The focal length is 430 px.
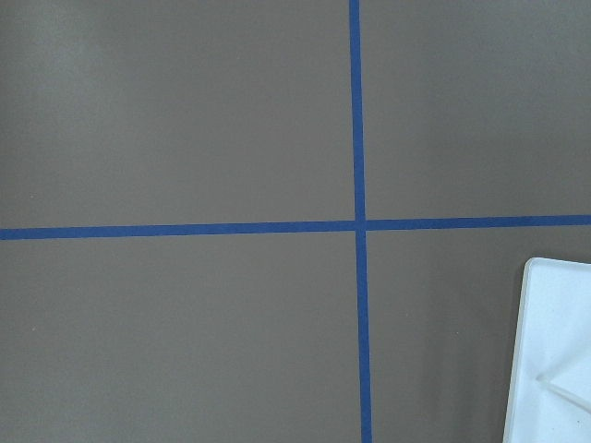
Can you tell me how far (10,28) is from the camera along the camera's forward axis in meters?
0.40

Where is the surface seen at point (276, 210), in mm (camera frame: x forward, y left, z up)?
(407, 18, 12)

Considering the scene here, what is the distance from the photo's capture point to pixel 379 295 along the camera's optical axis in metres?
0.41

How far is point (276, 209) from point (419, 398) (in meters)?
0.23

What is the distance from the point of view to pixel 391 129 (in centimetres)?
41.4

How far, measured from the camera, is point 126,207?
15.78 inches

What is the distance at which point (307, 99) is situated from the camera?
411mm

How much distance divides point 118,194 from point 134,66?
0.397ft

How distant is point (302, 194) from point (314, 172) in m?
0.02

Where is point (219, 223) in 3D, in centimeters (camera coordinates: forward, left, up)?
(40.5, 7.2, 0.0)

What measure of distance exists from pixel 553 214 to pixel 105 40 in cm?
46.2

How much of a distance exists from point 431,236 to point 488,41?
0.20 m

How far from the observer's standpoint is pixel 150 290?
401 mm

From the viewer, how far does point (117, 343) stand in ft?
1.31

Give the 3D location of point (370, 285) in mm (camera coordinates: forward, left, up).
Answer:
(410, -71, -59)

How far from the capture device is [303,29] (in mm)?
412

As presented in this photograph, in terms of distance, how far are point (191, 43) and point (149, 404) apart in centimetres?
34.1

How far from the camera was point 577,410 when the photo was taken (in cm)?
41.1
